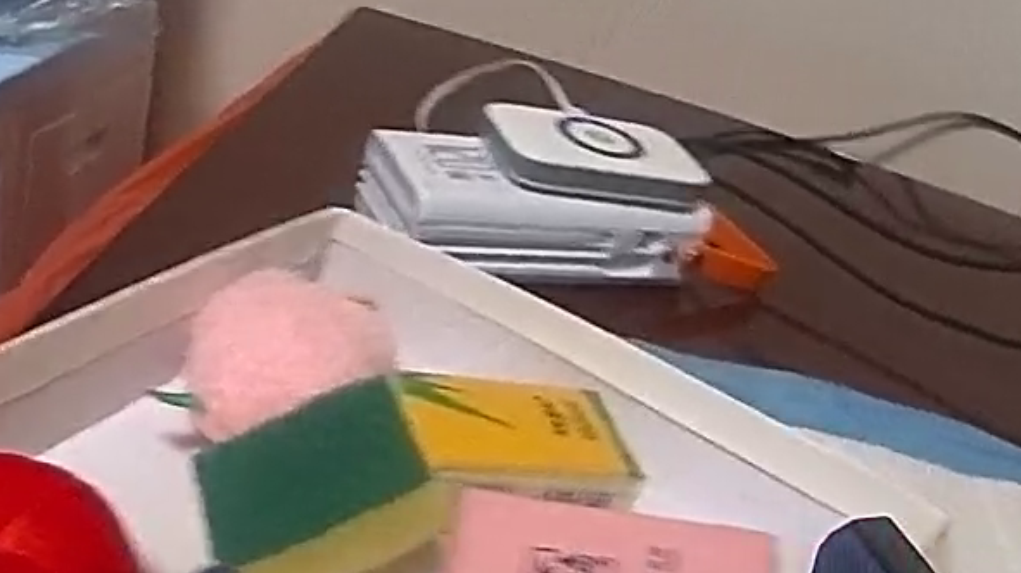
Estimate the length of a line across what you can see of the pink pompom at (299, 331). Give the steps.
Actual size: about 6.2 cm
Endpoints: (183, 379), (367, 303)
Size in pixels = sqrt((367 - 183)^2 + (379 - 303)^2) = 199 px
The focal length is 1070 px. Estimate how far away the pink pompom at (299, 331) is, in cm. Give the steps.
Distance = focal length * actual size / size in pixels = 1070 * 6.2 / 199 = 33.3 cm
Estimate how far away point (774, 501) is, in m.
0.324
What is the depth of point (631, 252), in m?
0.461
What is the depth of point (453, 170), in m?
0.445
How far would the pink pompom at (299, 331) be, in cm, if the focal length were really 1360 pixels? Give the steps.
Distance = focal length * actual size / size in pixels = 1360 * 6.2 / 199 = 42.4 cm
